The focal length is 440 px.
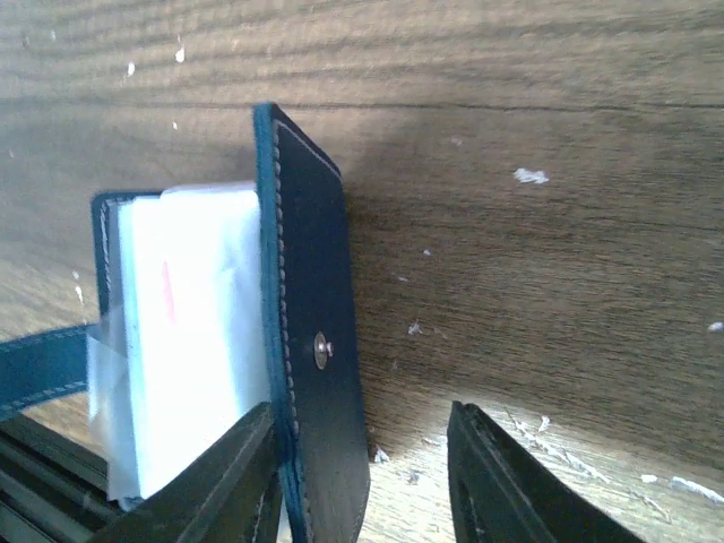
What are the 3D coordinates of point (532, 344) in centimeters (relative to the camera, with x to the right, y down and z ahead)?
(5.2, 2.2, 13.2)

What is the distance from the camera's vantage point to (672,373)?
11.6 cm

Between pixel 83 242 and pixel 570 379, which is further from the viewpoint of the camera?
pixel 83 242

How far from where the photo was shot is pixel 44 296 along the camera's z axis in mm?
246

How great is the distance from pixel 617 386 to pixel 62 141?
276 millimetres

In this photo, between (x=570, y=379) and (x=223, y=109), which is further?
(x=223, y=109)

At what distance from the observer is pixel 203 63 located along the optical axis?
18.7cm

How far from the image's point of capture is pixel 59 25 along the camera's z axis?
9.13 inches

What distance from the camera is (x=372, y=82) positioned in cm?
15.2

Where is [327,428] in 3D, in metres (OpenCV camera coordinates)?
(-0.008, 0.040, 0.112)

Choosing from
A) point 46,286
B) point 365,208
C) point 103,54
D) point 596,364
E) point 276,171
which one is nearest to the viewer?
point 276,171

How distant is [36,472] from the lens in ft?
0.86

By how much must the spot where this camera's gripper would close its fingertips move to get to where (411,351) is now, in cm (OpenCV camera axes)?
(1.6, -0.8, 5.4)

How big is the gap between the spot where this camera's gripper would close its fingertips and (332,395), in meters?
0.03

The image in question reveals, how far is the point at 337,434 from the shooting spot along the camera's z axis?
0.12 m

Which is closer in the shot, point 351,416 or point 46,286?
point 351,416

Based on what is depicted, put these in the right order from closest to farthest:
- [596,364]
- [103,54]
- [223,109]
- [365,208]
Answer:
[596,364] < [365,208] < [223,109] < [103,54]

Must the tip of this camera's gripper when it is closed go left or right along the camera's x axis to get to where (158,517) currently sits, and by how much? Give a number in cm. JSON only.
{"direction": "left", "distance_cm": 2.6}

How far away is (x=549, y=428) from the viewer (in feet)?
0.43

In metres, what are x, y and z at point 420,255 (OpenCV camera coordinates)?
(0.020, -0.005, 0.147)

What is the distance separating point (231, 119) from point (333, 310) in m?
0.10

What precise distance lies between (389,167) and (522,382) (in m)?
0.08

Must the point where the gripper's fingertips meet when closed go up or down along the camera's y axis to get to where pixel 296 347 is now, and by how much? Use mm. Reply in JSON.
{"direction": "up", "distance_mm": 18}

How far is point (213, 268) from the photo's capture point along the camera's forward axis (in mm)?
128

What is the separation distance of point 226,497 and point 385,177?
11.4 cm

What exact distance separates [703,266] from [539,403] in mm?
57
